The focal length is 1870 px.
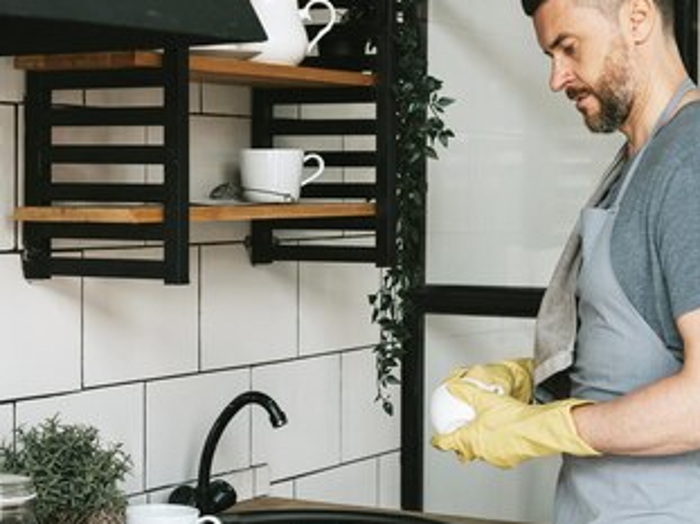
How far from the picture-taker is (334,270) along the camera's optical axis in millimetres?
3547

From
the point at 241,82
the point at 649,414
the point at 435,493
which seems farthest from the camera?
the point at 435,493

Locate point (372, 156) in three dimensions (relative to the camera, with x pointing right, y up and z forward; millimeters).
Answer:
(39, 182, 3213)

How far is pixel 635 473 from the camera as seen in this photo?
2611 mm

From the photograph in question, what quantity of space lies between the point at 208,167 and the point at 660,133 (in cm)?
87

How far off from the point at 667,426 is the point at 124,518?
0.85m

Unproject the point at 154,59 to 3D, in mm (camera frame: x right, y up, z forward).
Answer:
(-273, 283, 2607)

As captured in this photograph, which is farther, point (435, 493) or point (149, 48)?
point (435, 493)

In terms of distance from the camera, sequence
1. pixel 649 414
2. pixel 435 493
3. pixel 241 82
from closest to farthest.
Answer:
1. pixel 649 414
2. pixel 241 82
3. pixel 435 493

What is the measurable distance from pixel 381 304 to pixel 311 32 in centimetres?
55

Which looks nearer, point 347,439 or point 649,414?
point 649,414

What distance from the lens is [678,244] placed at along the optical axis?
2.46m

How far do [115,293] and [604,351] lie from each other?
802mm

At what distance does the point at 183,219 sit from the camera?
262cm

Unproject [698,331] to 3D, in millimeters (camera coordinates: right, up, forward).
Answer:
(449, -90, 2413)

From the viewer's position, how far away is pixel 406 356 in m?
3.58

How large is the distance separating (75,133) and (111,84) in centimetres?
21

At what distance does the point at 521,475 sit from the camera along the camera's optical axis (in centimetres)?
350

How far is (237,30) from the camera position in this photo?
7.46ft

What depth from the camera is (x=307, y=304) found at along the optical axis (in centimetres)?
345

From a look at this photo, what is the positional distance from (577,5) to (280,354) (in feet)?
3.25

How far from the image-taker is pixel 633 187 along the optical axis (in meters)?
2.59

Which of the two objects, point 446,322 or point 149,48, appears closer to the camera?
point 149,48
